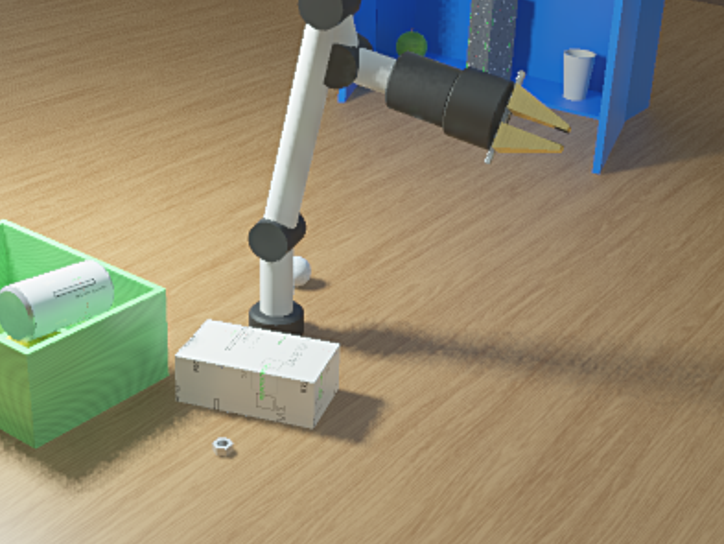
Give me the range from the camera to the box located at (258, 373).

About 1.34 m

Which is closer to where the photo was taken from, the spot at (321, 390) or the spot at (43, 111)?

The spot at (321, 390)

At what distance from the camera does the spot at (245, 157) appear?

About 2.11 m

